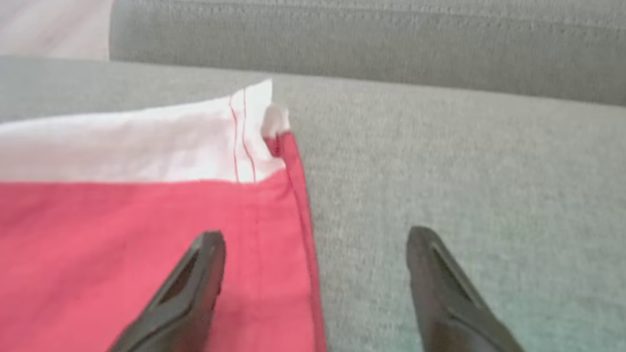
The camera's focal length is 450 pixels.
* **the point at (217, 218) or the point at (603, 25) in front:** the point at (217, 218)
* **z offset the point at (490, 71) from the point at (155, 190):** 7.4 inches
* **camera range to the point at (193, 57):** 15.1 inches
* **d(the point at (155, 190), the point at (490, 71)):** 10.6 inches
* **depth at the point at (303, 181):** 5.7 inches
